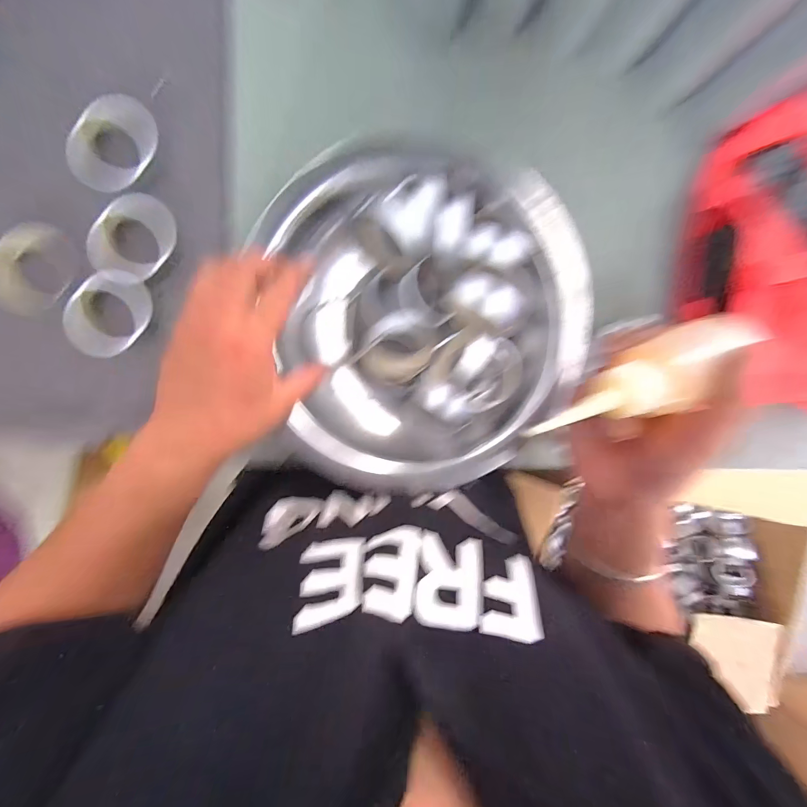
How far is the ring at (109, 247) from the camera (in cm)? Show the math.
Edges: (86, 238), (177, 238)
Real size: about 8.5 cm
Apparent size = 177 - 86 = 91 px
Focal length: about 340 px
Depth = focal length * real size / apparent size = 340 * 8.5 / 91 = 31.8 cm
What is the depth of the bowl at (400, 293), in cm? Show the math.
Edges: (417, 141), (417, 492)
Real size: about 33.9 cm
Apparent size = 492 - 141 = 351 px
Depth = focal length * real size / apparent size = 340 * 33.9 / 351 = 32.8 cm
